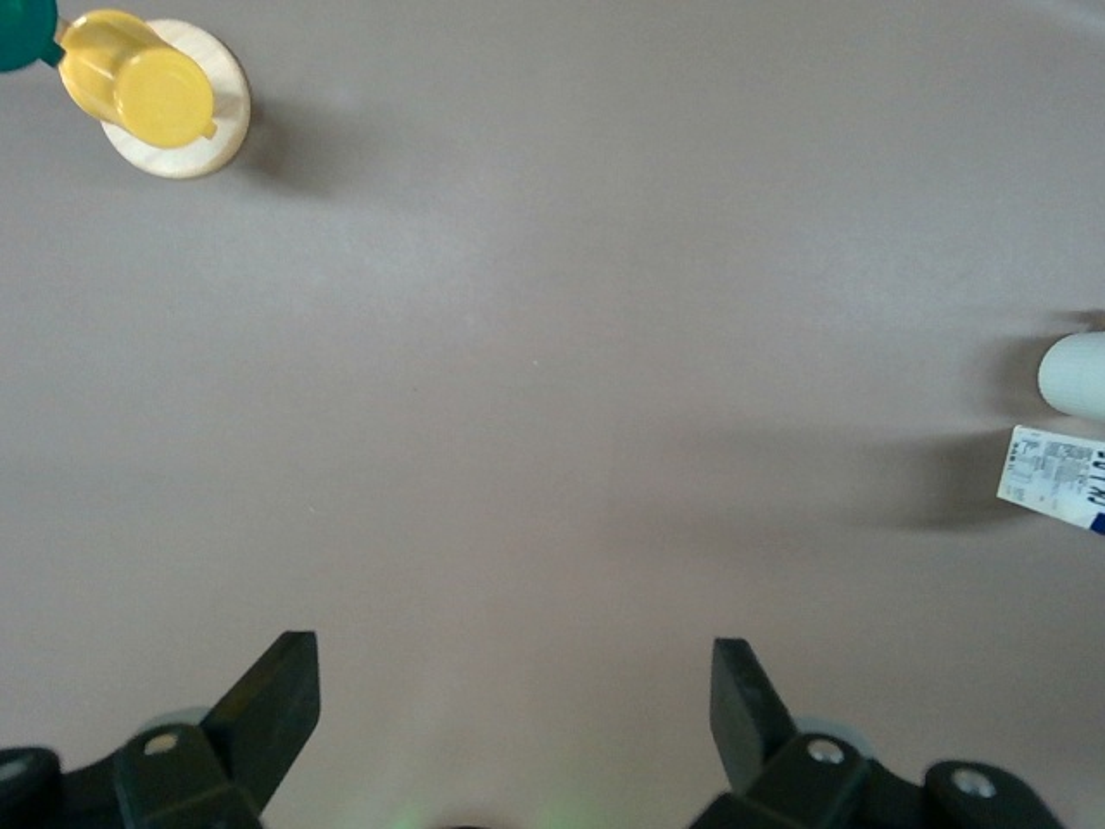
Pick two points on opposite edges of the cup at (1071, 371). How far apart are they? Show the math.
Physical size ≈ 7.2 cm
Endpoints: (1071, 335), (1071, 415)
Apparent size = 415 − 335 = 80 px
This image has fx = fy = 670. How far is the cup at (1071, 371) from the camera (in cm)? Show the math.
Depth = focal length × physical size / apparent size = 670 × 7.2 / 80 = 60.3 cm
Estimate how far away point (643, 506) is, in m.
0.642
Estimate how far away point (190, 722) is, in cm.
11.2
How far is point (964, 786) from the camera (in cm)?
9.5
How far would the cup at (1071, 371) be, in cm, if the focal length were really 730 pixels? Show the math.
Depth = focal length × physical size / apparent size = 730 × 7.2 / 80 = 65.7 cm
